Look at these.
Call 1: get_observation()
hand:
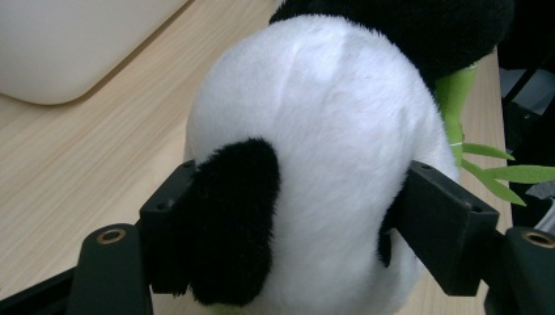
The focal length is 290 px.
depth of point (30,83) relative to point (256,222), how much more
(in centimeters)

12.3

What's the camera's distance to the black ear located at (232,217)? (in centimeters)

6.5

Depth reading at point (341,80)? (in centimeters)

7.2

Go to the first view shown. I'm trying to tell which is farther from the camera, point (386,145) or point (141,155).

point (141,155)

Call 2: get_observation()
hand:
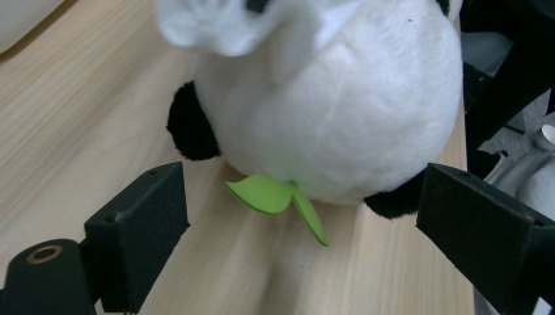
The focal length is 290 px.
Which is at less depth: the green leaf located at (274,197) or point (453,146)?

green leaf located at (274,197)

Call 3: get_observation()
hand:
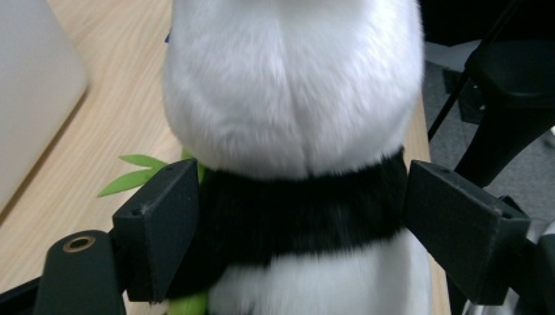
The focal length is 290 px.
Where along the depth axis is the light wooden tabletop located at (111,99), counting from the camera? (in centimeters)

29.2

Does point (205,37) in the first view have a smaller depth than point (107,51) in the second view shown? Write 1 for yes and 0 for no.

0

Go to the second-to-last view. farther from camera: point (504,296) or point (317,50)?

point (317,50)

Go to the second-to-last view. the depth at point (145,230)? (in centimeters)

7.0

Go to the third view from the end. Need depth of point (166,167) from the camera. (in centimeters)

20.2

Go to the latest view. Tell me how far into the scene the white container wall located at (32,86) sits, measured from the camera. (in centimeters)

22.3

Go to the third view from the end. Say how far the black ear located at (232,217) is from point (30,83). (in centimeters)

20.8

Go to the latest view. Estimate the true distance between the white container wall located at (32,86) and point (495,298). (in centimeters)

30.4

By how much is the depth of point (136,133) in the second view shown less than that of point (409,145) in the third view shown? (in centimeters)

10.0

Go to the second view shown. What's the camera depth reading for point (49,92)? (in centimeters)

18.6

